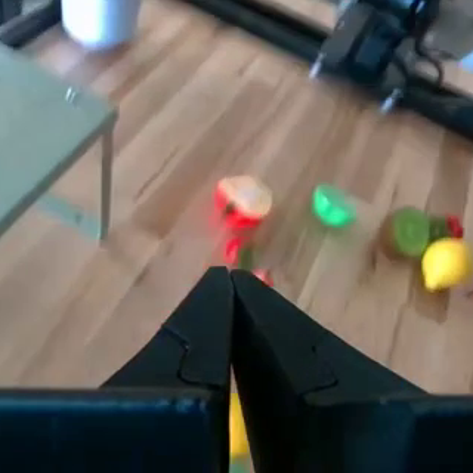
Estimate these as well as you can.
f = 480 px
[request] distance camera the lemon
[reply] Roughly 17.4 in.
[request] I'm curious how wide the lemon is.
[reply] Roughly 1.7 in.
